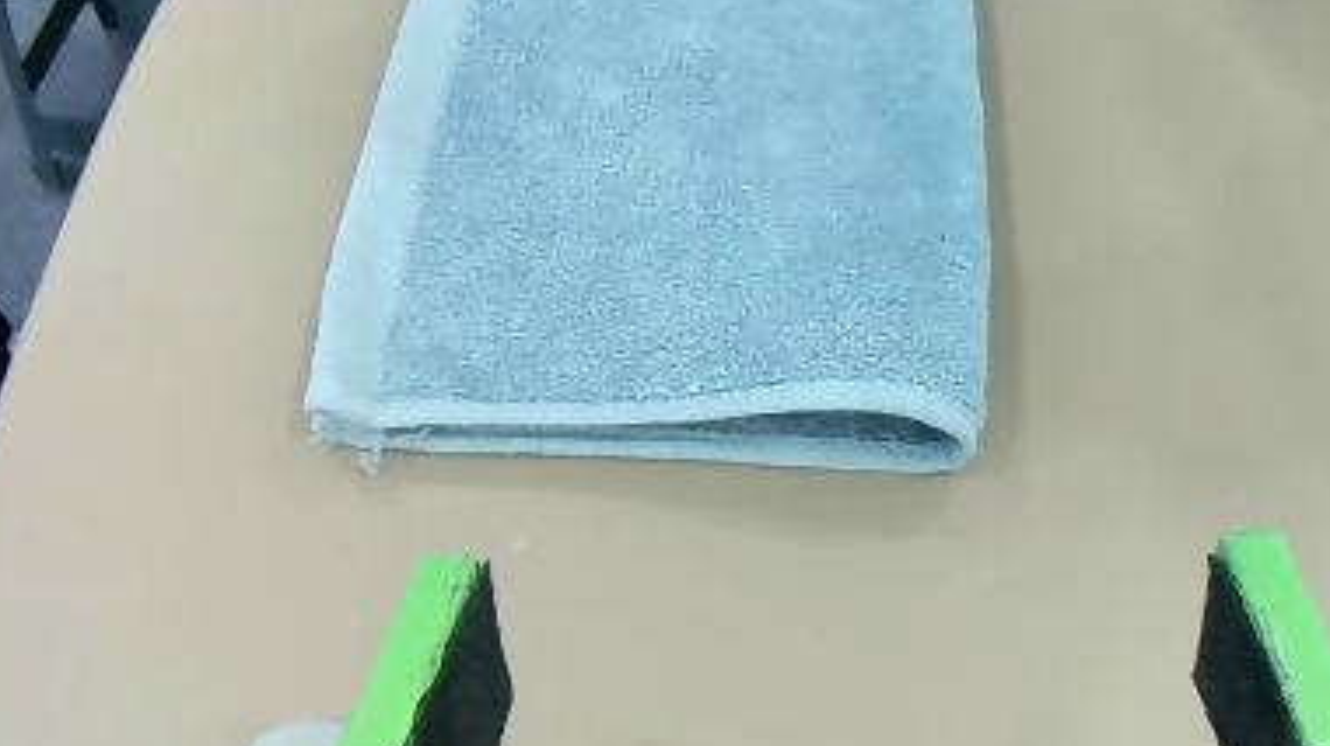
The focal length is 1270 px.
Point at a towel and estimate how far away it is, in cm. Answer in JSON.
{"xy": [663, 215], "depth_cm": 34.6}
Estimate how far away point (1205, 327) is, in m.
0.345
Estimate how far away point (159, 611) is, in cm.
26.4
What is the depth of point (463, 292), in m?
0.324
